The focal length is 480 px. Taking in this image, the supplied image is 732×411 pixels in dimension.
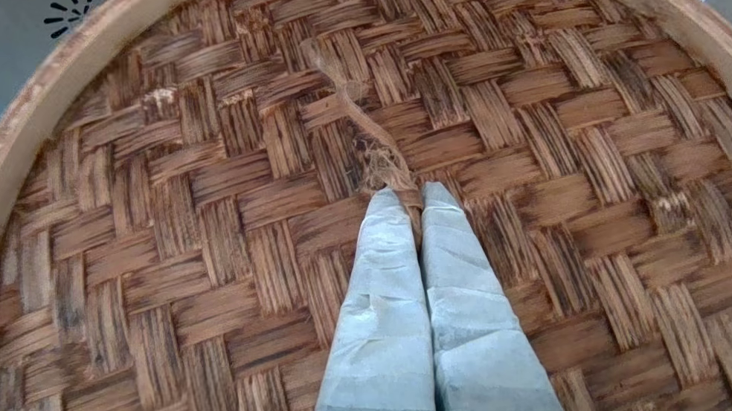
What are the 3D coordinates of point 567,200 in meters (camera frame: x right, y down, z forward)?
(0.063, -0.002, 0.149)

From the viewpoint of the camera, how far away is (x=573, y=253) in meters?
0.143

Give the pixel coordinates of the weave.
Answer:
[190, 235]

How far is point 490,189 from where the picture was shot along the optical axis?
151 mm

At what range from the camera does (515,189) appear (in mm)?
151

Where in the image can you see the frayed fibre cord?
(357, 118)

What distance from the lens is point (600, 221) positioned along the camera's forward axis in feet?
0.480

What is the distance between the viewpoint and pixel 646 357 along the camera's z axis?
0.130 metres

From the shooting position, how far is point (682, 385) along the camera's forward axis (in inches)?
5.02

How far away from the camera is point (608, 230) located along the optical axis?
5.72 inches

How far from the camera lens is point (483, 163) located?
15.5 centimetres
